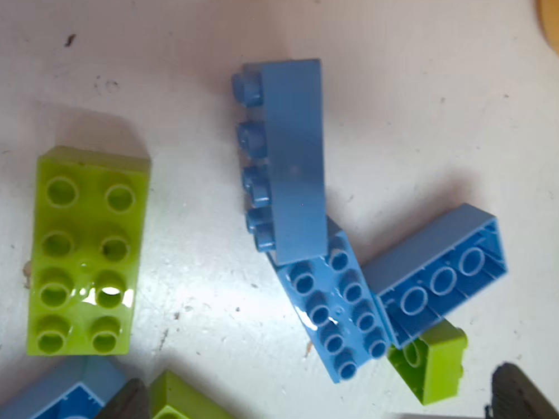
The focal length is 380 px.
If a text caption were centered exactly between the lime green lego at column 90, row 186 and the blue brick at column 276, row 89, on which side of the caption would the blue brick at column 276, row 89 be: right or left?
right
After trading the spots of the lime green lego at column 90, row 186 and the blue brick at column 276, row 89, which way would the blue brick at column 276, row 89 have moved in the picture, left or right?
left
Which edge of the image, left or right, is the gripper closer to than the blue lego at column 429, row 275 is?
left
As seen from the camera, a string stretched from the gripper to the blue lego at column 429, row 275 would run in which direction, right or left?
right
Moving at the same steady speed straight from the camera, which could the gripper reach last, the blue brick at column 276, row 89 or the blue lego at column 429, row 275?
the blue lego
